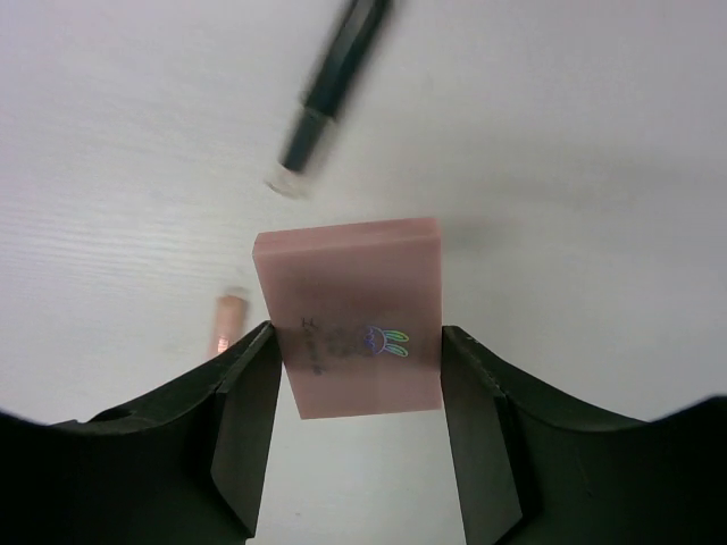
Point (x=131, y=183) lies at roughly 187 millimeters from the camera.
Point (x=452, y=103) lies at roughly 176 millimeters from the camera.
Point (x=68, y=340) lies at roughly 222 millimeters from the camera.
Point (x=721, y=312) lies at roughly 225 millimeters from the camera.
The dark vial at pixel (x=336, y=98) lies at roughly 170 millimeters from the camera.
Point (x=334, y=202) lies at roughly 193 millimeters from the camera.
